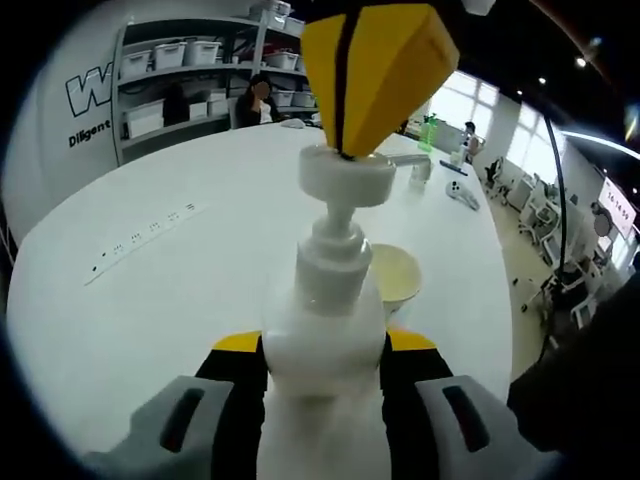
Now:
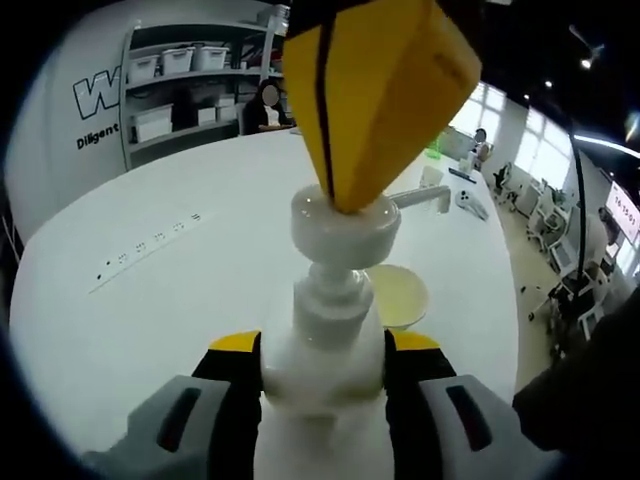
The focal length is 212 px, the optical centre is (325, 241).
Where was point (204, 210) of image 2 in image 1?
[199, 201]
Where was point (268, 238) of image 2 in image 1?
[263, 225]
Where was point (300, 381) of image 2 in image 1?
[303, 345]
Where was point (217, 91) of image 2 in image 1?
[208, 86]
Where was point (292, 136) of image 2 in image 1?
[284, 129]
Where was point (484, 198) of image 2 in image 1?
[475, 189]
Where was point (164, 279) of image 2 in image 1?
[160, 267]
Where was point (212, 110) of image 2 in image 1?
[203, 105]
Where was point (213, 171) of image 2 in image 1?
[207, 163]
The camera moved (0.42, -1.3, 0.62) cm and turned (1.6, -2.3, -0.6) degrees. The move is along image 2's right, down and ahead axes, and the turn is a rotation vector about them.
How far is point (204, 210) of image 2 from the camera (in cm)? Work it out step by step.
In image 1: (199, 201)
Lens distortion: too large to triangulate
Estimated depth ~ 38.0 cm
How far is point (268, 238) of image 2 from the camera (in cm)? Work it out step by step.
In image 1: (263, 225)
Lens distortion: small
Corrected for the turn = (263, 225) rotated by (-1.6, 2.3, 0.6) degrees = (272, 230)
Disparity in y = 230 - 238 = -8 px, too small to triangulate
Estimated depth ~ 33.9 cm
